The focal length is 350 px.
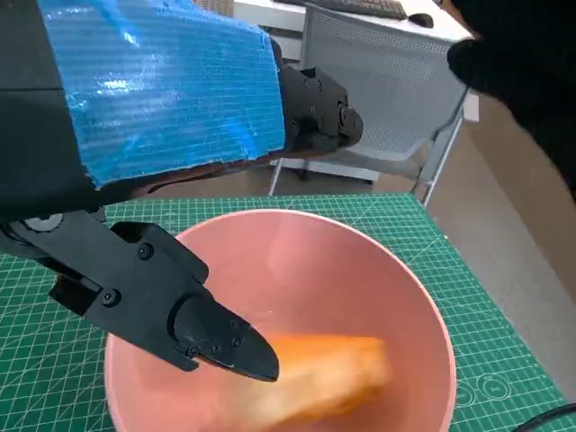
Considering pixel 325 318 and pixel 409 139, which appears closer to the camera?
pixel 325 318

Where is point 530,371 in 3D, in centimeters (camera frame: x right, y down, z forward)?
(21.5, 13.5, 30.8)

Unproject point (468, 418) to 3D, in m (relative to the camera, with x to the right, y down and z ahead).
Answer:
(0.141, 0.157, 0.272)

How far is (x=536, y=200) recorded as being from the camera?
77.37 inches

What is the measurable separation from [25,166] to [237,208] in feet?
1.201

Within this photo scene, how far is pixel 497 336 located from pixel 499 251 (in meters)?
1.492

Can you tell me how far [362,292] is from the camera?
279 mm

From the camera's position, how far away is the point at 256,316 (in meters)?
0.292

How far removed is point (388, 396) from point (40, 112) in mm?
254

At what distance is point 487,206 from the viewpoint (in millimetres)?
1863

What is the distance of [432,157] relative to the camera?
1104 mm

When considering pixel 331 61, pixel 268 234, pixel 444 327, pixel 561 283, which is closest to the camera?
pixel 444 327

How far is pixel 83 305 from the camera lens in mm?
79

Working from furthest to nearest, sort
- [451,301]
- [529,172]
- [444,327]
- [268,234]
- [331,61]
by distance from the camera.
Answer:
[529,172] > [331,61] > [451,301] > [268,234] > [444,327]

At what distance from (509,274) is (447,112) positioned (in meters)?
0.901

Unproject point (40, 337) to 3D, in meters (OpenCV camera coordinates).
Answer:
(-0.190, 0.092, 0.269)

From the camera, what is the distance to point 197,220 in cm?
39.3

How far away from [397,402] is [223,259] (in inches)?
6.20

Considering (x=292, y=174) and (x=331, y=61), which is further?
(x=292, y=174)

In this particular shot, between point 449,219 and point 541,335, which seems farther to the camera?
point 449,219

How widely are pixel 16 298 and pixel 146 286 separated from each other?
0.277 m

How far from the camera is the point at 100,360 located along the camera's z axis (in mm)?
263

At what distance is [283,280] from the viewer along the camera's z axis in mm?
295
